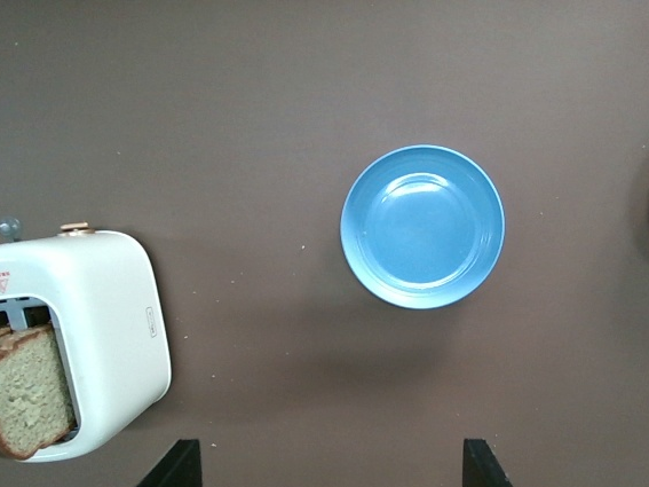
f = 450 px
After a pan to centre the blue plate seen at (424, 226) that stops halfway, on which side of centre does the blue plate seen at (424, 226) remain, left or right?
right
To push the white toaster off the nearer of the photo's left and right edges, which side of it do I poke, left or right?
right
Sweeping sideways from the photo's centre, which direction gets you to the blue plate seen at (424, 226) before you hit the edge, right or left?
right
